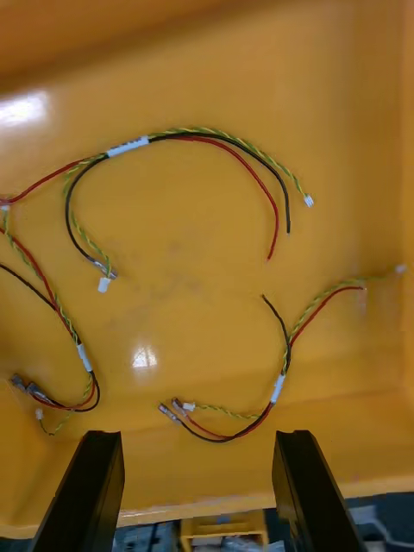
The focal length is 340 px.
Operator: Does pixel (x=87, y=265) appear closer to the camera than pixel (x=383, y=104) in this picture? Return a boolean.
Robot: false
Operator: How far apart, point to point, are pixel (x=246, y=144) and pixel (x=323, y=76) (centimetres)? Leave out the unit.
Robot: 5.0
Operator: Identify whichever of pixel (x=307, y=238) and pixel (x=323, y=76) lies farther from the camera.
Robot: pixel (x=307, y=238)
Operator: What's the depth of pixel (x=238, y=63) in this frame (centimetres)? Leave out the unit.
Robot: 16.9
